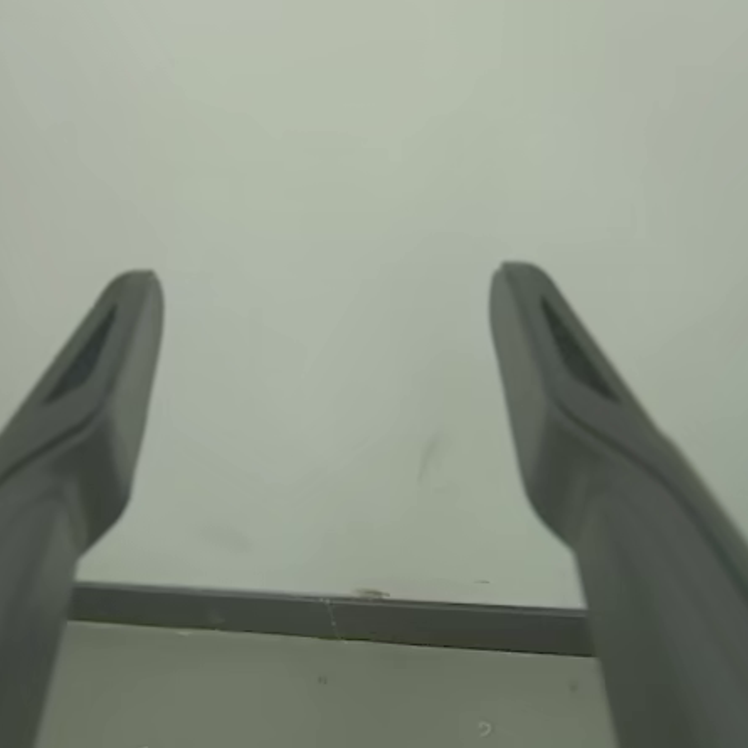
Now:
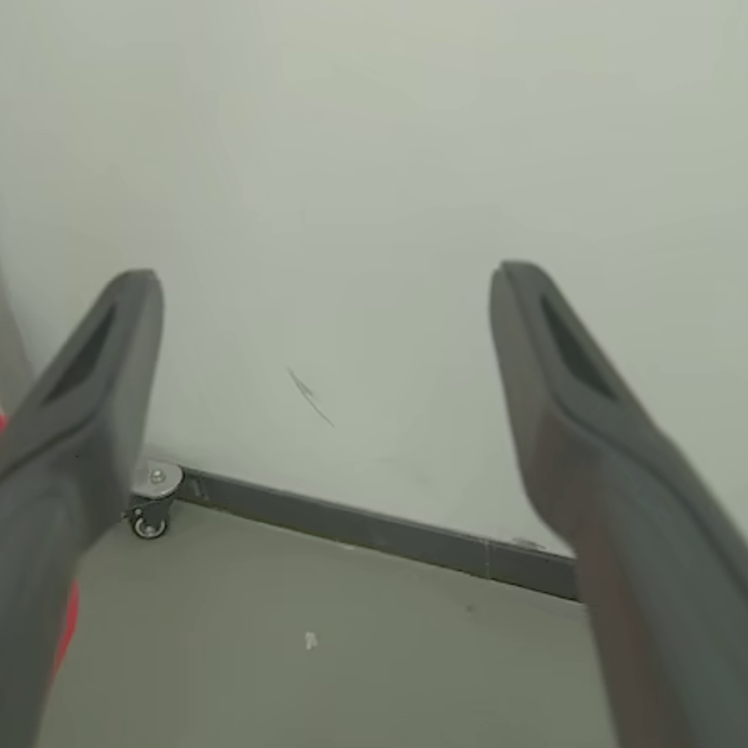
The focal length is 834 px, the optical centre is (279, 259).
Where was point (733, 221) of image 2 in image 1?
[503, 206]
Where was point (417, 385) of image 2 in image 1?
[216, 443]
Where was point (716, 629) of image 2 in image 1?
on the gripper
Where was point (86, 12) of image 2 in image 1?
out of view
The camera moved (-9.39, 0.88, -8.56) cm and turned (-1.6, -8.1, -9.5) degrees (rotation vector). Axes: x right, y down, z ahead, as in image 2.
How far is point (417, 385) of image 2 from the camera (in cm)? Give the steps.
Match in image 1: (216, 443)
Lens distortion: small
Corrected for the turn = (216, 443) rotated by (1.6, 8.1, 9.5) degrees = (306, 415)
Disparity in x = 306 - 417 = -111 px
Pixels from centre = 306 - 279 = 27 px
Depth = (focal length · move right - pixels from centre · move ahead) / disparity = (834 · (-9.39) - 27 · (-8.56)) / (-111) = (-7831.26 - (-231.12)) / (-111) = -7600.14 / (-111) = 68.5 cm
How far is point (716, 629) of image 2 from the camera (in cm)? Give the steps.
Match in image 1: it moves with the camera, so can't triangulate
Depth by eye ≈ 6.2 cm
